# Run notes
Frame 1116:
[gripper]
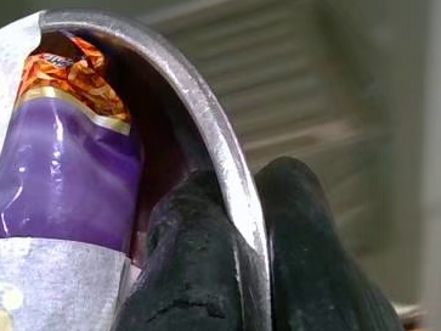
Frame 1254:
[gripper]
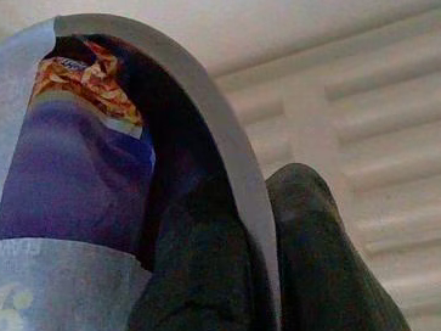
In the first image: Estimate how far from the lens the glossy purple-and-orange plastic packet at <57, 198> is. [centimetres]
That's 10.0 cm.
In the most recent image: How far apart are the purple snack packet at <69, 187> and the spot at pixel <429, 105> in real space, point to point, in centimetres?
25.9 cm
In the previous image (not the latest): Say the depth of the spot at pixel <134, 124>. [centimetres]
12.1 cm or so.
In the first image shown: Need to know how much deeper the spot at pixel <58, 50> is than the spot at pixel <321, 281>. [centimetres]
I'd say 6.2 cm.
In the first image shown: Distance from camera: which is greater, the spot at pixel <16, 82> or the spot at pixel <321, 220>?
My answer is the spot at pixel <16, 82>.
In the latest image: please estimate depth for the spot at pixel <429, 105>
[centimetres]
Around 30.2 cm.
